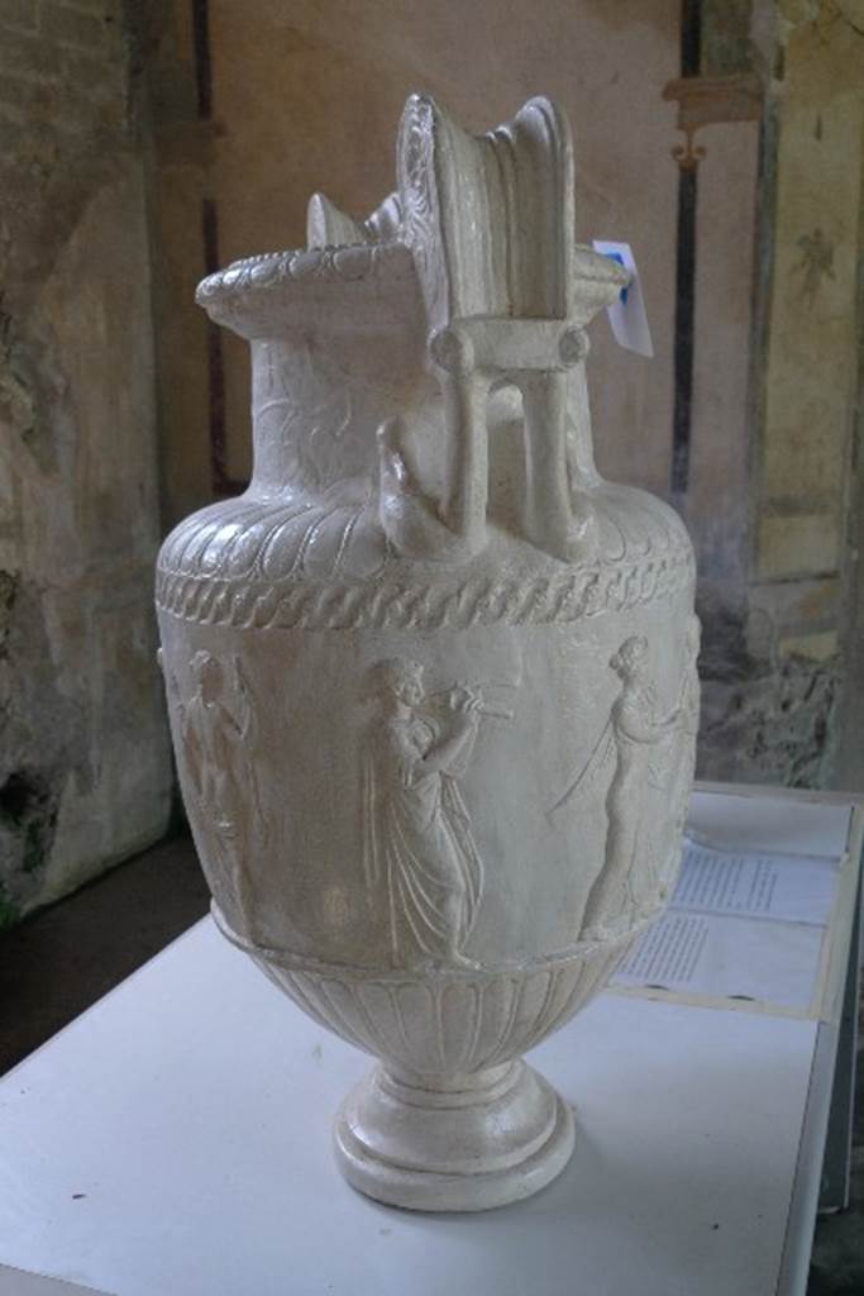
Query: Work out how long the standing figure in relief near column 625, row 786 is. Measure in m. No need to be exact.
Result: 0.15 m
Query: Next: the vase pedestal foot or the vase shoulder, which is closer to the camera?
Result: the vase shoulder
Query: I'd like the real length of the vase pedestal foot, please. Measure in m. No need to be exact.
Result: 0.13 m
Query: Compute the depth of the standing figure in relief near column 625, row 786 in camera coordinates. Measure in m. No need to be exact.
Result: 0.98 m
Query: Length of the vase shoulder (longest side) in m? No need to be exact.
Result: 0.26 m
